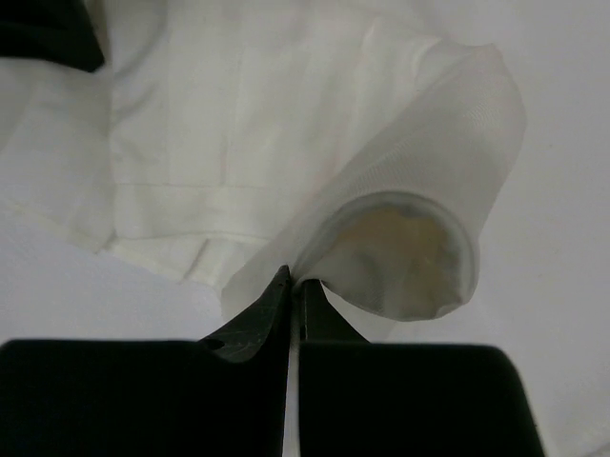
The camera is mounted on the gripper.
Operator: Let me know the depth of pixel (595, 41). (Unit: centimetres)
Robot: 24.8 centimetres
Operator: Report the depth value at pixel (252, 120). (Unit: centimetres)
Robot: 24.5 centimetres
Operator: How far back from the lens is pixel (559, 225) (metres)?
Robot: 0.288 metres
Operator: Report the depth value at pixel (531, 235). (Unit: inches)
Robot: 11.4 inches
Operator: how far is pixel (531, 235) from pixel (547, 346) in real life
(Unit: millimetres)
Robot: 108 millimetres
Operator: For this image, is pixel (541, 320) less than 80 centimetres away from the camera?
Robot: Yes
